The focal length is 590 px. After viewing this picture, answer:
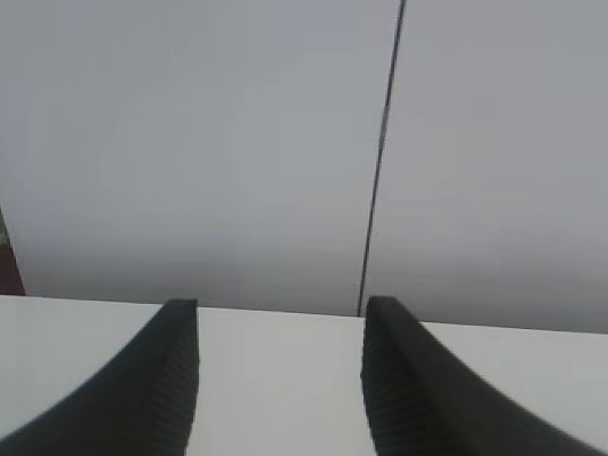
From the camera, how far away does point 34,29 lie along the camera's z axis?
0.486 metres

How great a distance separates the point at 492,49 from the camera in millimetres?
498

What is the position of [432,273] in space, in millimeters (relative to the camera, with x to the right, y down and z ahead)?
(142, 50, 662)

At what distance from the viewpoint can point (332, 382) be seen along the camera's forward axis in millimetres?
524

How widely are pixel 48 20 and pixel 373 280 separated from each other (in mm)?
416

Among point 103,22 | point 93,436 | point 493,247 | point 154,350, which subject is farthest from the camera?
point 493,247

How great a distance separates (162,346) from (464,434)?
0.049 m

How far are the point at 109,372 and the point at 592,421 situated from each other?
507mm

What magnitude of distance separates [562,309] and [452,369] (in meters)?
0.658

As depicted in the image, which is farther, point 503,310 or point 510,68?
point 503,310

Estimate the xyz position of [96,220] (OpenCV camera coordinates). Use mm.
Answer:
(-218, -8, 617)

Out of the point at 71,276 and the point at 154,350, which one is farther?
the point at 71,276

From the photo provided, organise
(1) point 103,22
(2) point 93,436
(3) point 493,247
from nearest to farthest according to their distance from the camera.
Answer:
(2) point 93,436 → (1) point 103,22 → (3) point 493,247

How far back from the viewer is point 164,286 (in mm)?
675

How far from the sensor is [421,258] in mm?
649

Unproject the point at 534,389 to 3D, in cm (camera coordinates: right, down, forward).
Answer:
(19.8, 13.8, 52.5)

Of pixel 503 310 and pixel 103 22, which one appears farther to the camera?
pixel 503 310

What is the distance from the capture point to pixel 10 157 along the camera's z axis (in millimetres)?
569

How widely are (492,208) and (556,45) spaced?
0.565 ft

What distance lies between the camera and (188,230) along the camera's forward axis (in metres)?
0.624

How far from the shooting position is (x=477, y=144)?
55.7 cm

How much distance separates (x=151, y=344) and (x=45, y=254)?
1.996ft

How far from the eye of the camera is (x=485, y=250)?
63.8cm
